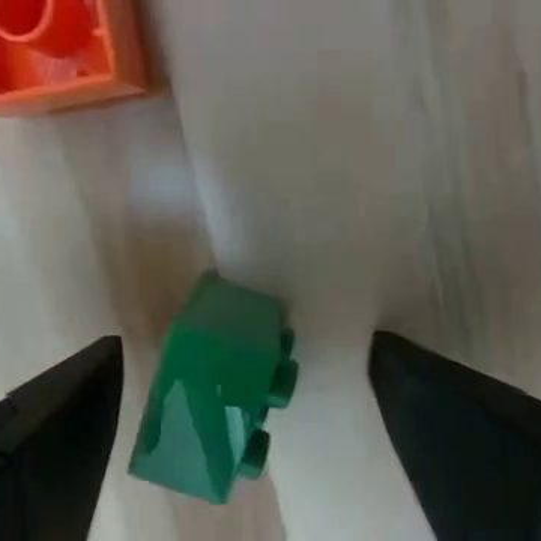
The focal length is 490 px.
(1) What gripper opening do I need for the green block? (in centimeters)
Solution: Around 2.0 cm across.
(2) What length does the green block have? (in centimeters)
Solution: I'd put the green block at 4.1 cm.
(3) Compute the depth of the green block in camera coordinates. (in centimeters)
Solution: It's 8.0 cm away.
